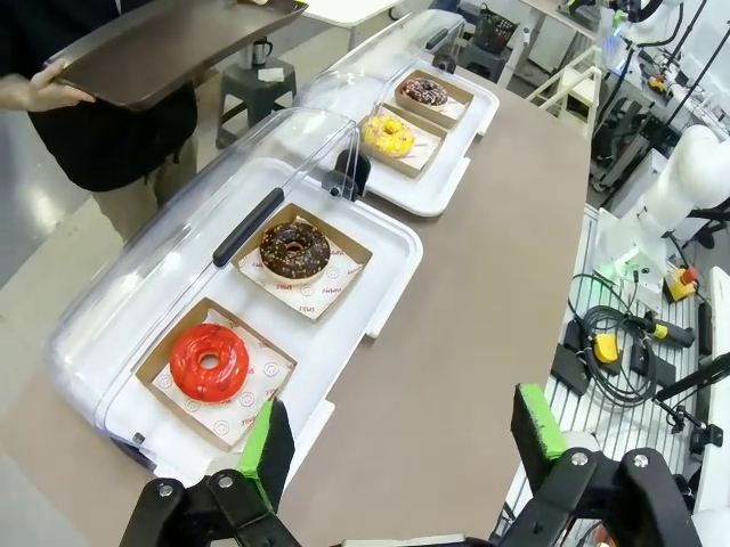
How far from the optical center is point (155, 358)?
0.442 metres

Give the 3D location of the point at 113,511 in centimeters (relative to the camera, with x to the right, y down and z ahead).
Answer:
(-28.1, 26.2, 35.2)

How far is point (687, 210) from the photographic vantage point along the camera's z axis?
27.40 inches

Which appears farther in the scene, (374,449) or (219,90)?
(219,90)

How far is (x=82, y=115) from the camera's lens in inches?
22.60

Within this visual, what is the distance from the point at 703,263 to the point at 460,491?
104.08 inches

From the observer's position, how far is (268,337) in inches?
19.38

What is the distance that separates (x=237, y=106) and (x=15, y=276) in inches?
51.65

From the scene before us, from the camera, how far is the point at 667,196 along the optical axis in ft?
2.296

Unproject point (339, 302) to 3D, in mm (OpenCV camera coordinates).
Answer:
(-31, 31, 537)

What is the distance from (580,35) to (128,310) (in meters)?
2.803

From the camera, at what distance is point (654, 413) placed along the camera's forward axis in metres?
0.704

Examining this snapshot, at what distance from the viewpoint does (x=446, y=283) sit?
0.592 meters

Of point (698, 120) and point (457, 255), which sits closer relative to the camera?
point (457, 255)

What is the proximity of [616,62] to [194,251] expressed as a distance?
2.109 meters

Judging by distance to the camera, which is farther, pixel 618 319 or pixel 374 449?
pixel 618 319

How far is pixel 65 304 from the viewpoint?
1.310m

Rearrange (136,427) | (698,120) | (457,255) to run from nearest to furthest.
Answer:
1. (136,427)
2. (457,255)
3. (698,120)

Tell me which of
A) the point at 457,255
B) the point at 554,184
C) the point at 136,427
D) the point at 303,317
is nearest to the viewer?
the point at 136,427

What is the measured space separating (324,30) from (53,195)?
7.079 feet

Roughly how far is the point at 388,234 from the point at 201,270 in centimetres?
32.2

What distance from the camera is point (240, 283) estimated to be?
1.705 feet

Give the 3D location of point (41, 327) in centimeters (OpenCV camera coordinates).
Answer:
(-124.5, 18.9, 124.9)
